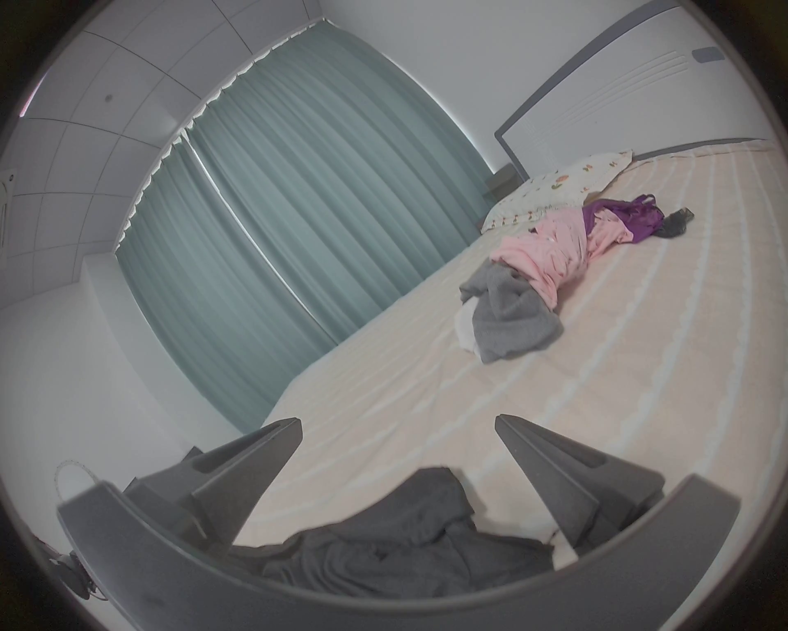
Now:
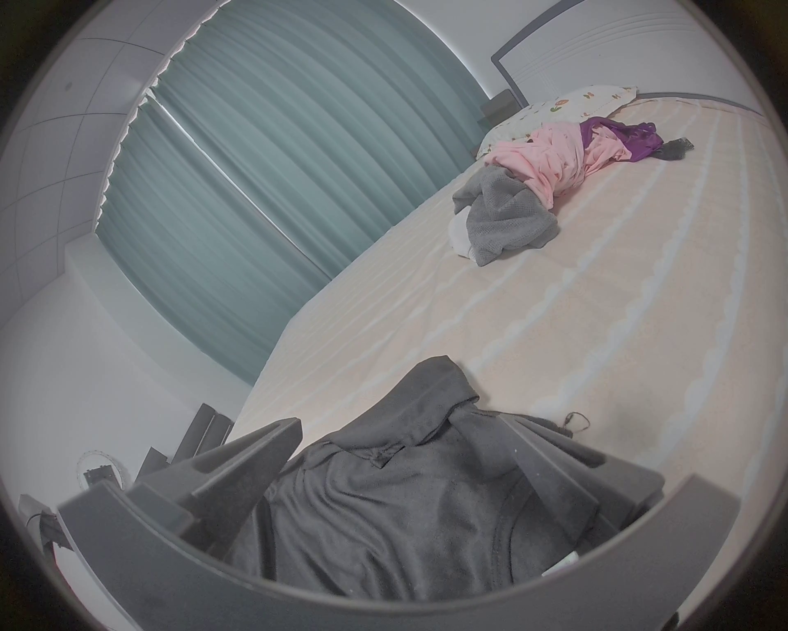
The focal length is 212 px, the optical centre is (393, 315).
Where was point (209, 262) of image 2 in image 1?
[221, 309]
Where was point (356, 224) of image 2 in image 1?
[366, 291]
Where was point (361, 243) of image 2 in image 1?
[369, 310]
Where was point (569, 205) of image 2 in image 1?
[572, 299]
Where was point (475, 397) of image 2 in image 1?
[471, 512]
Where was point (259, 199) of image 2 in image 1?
[275, 258]
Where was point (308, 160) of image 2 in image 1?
[325, 226]
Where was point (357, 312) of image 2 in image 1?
[362, 392]
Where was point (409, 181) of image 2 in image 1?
[418, 252]
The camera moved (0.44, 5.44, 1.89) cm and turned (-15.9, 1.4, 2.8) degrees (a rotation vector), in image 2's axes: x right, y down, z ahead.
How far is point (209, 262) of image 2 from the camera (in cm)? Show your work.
In image 1: (221, 309)
Lens distortion: too large to triangulate
Estimated depth ≈ 135.0 cm
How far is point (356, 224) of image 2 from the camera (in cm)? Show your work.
In image 1: (366, 291)
Lens distortion: small
With the camera's turn undone = (366, 291) rotated by (15.9, -1.4, -2.8) degrees = (356, 229)
Parallax in y = 229 − 224 = 5 px, too small to triangulate
Estimated depth ≈ 134.5 cm
